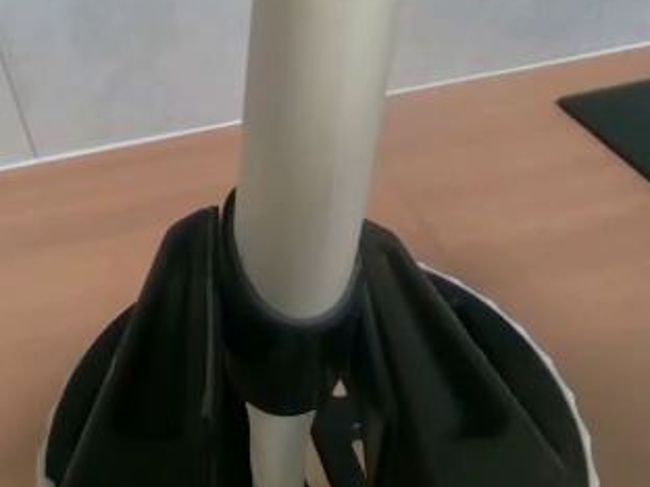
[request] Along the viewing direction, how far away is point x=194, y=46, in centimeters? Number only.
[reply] 61.2
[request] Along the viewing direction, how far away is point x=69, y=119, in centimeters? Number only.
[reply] 61.8
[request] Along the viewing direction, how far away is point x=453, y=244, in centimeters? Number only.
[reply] 52.3
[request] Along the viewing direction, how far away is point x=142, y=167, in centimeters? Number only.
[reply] 58.4
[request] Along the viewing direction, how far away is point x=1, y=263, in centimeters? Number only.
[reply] 48.3
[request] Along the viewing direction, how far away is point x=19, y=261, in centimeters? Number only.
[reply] 48.6
